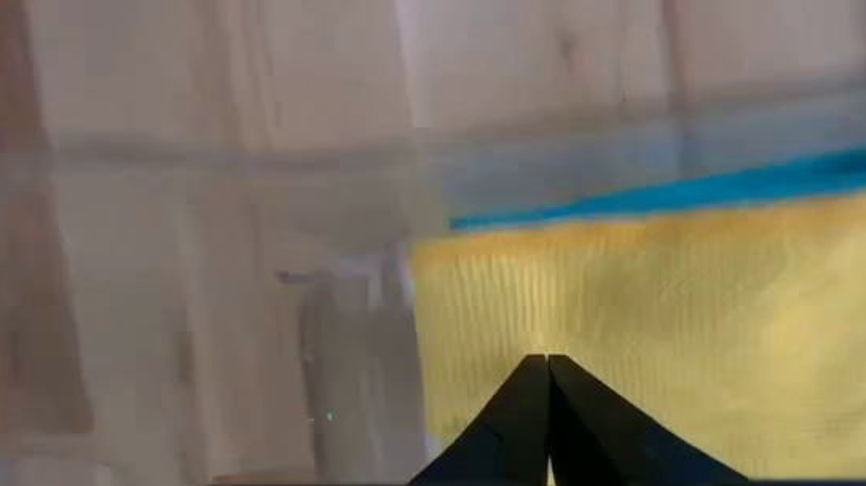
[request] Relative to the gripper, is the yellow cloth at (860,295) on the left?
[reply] No
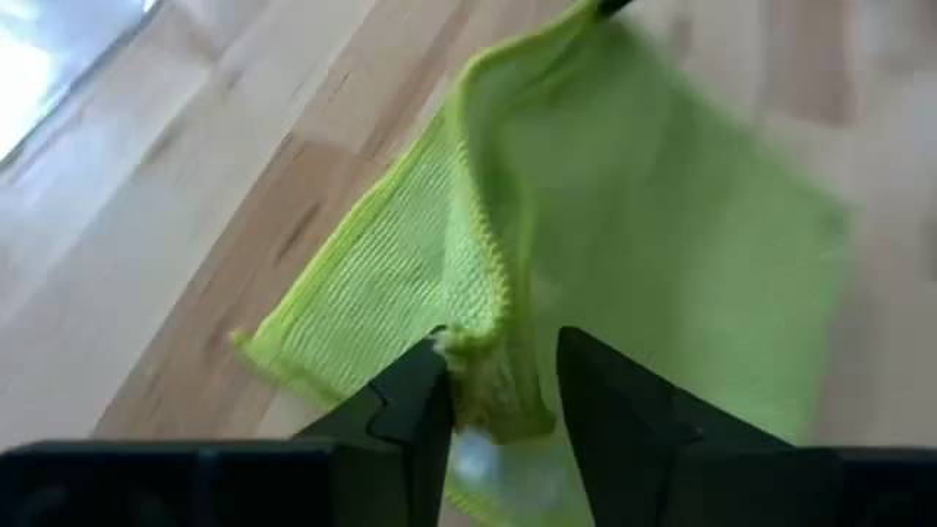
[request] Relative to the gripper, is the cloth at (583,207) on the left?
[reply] No
